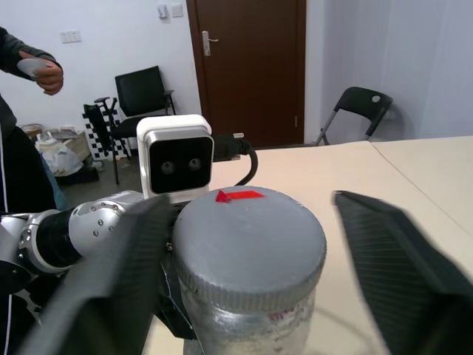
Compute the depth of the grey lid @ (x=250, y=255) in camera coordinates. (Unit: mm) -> about 79 millimetres
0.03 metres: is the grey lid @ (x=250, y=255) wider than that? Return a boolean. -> true
